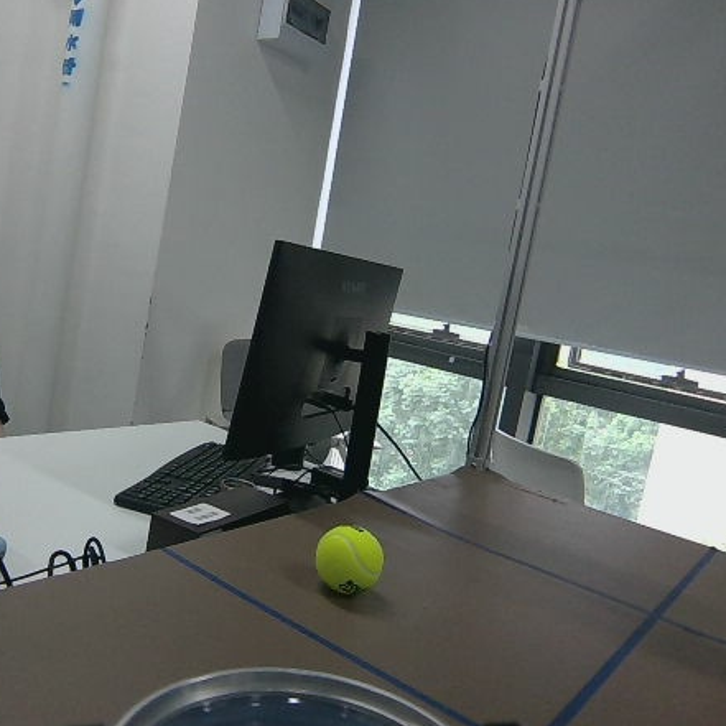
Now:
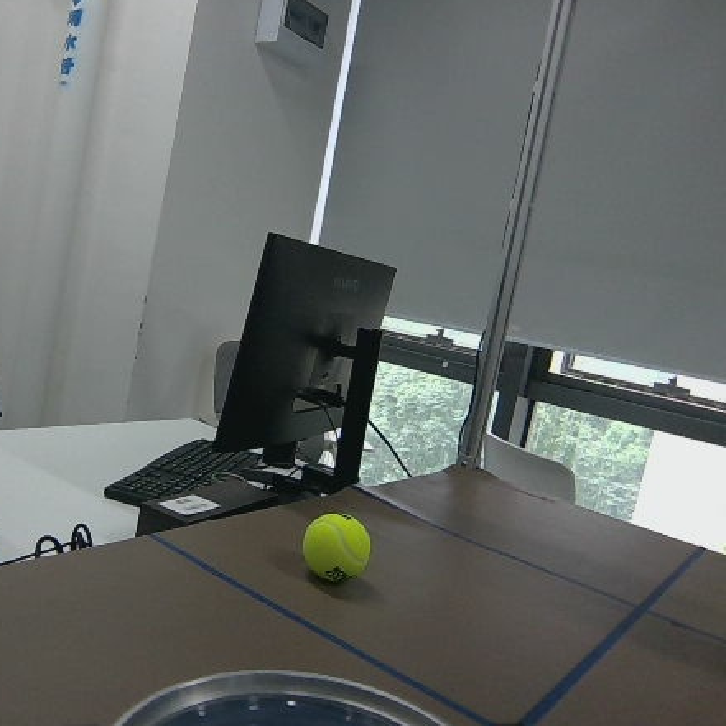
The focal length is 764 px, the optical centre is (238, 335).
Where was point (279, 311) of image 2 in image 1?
[287, 318]
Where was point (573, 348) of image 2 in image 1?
[581, 342]
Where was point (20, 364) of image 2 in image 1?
[27, 366]
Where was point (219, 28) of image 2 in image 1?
[221, 26]
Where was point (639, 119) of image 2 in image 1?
[645, 111]
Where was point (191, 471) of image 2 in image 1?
[201, 476]
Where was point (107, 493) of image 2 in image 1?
[118, 500]
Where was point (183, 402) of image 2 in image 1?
[190, 401]
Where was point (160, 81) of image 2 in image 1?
[162, 81]
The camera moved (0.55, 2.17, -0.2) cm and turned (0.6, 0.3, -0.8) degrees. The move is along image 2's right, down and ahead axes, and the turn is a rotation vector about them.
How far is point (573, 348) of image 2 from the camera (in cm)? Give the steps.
Same point in image 1: (581, 342)
Lens distortion: small
Without the rotation = (581, 342) rotated by (-0.6, -0.3, 0.8) degrees = (576, 355)
Disparity in y = 355 - 348 = 7 px, too small to triangulate
Depth by eye ≈ 255.7 cm
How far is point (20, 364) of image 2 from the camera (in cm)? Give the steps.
Same point in image 1: (27, 366)
Lens distortion: small
Without the rotation = (27, 366) rotated by (-0.6, -0.3, 0.8) degrees = (22, 371)
Disparity in y = 371 - 364 = 7 px, too small to triangulate
Depth by eye ≈ 268.6 cm
